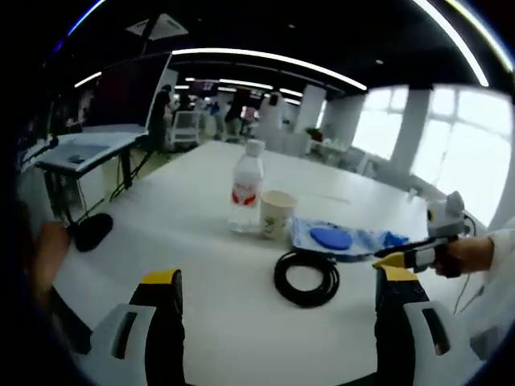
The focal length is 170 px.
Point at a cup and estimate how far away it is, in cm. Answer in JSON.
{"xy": [278, 204], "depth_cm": 32.5}
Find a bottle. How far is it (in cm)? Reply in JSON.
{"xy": [249, 172], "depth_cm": 28.6}
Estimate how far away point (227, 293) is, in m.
0.20
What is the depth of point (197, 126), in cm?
257.9
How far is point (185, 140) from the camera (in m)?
2.56
